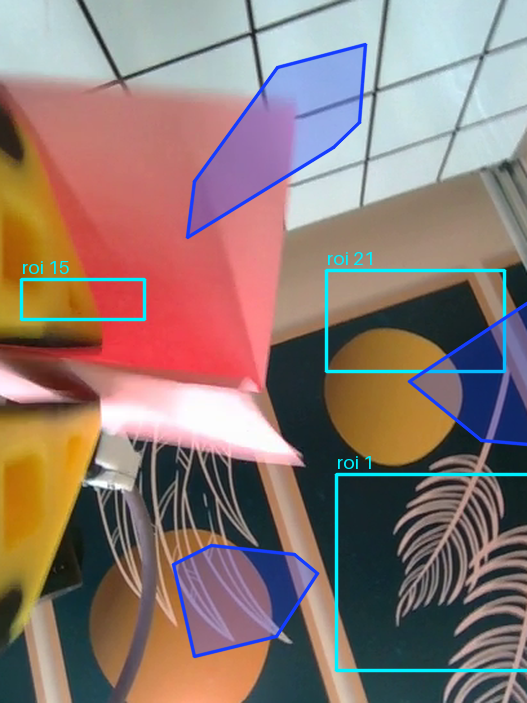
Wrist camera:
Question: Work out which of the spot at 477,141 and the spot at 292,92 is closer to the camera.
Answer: Looking at the spot at 477,141 and the spot at 292,92, the camera sits closer to the spot at 292,92.

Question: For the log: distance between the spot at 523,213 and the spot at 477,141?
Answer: The distance from the spot at 523,213 to the spot at 477,141 is 15.9 centimeters.

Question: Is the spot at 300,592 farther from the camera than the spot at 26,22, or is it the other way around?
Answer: Between the spot at 300,592 and the spot at 26,22, the object deeper in the scene is the spot at 300,592.

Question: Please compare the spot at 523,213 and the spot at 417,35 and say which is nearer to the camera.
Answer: In this photo, of the spot at 523,213 and the spot at 417,35, the one closer to the camera is the spot at 417,35.

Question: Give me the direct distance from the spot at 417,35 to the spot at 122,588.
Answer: Measured point to point, the spot at 417,35 and the spot at 122,588 are 68.0 centimeters apart.

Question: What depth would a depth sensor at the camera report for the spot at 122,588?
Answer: From where the picture was taken, the spot at 122,588 is about 64.9 centimeters away.

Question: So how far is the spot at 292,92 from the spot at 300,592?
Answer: The estimated distance from the spot at 300,592 to the spot at 292,92 is 55.1 centimeters.

